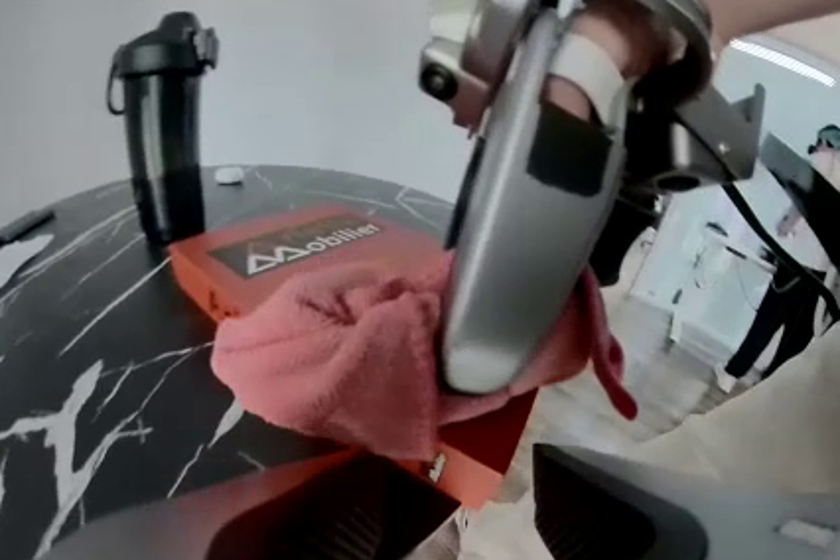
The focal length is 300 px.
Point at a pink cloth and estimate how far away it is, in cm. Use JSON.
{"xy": [336, 357], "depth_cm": 7.7}
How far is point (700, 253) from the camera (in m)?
1.860
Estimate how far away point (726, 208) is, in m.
1.673
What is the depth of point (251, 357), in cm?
7.7
